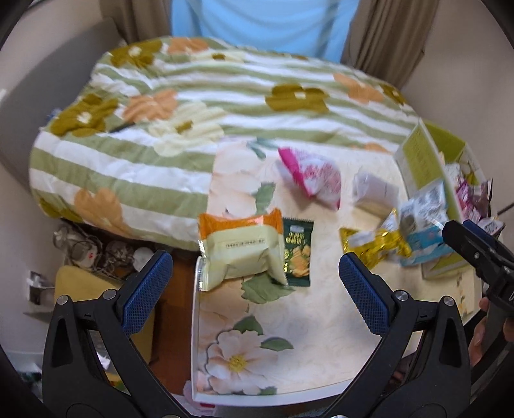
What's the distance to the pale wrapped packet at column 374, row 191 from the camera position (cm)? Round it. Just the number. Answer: 33
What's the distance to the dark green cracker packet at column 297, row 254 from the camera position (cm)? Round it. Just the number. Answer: 29
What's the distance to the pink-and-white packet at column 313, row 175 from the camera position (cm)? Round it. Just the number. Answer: 30
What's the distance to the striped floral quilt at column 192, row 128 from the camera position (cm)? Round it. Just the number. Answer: 70
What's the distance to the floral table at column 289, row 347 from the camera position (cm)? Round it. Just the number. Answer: 23
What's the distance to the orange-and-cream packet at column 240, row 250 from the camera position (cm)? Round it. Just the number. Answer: 24
